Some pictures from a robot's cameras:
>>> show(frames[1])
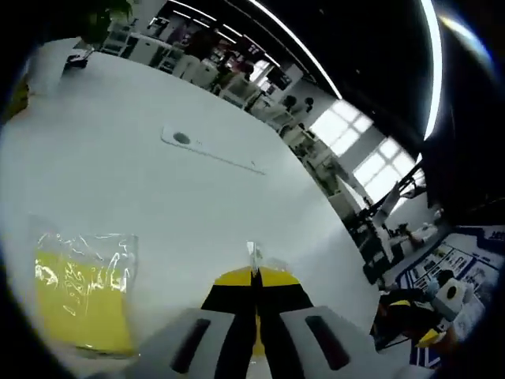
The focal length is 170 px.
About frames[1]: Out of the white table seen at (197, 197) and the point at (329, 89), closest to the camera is the white table seen at (197, 197).
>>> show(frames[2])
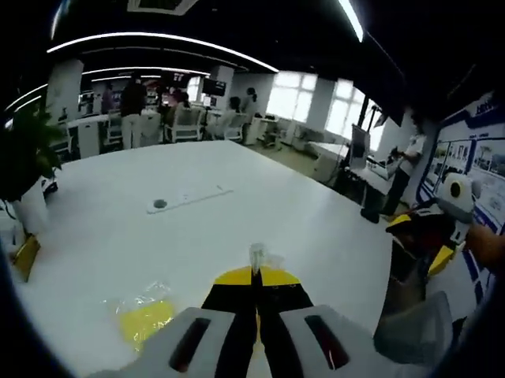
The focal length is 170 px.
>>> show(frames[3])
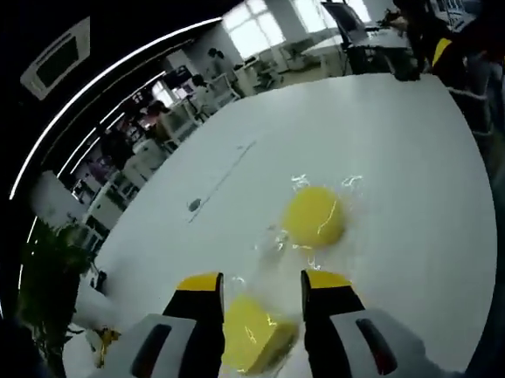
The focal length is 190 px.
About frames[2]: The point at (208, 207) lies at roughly forty-six centimetres from the camera.
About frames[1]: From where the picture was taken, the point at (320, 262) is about thirty-five centimetres away.
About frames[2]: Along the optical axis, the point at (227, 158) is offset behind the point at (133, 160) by twenty-three centimetres.
